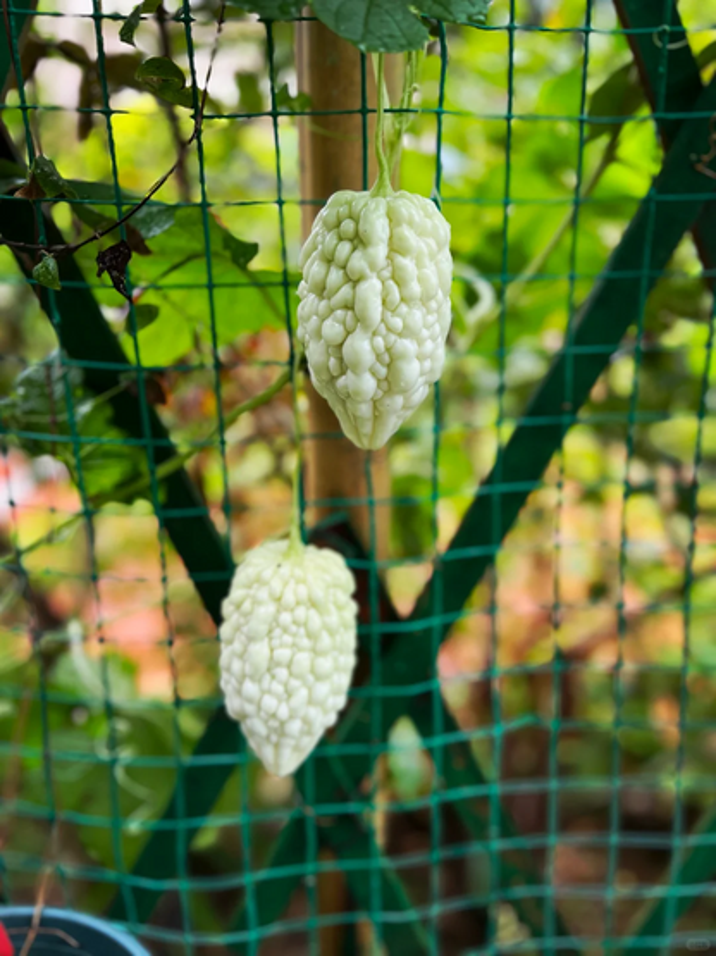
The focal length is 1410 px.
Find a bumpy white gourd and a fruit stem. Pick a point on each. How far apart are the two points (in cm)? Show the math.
Bumpy white gourd: pixel (376, 309), depth ≈ 52.0 cm
Fruit stem: pixel (296, 467), depth ≈ 62.1 cm
Offset in the image plane ≈ 6.7 cm
Depth offset = 62.1 - 52.0 = 10.1 cm
Total distance = sqrt(offset in the image plane^2 + depth offset^2) = sqrt(6.7^2 + 10.1^2) = 12.1 cm
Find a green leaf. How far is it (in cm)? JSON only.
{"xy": [615, 100], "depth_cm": 69.8}
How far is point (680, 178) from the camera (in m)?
0.653
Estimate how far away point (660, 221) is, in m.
0.665
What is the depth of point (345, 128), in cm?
63.9
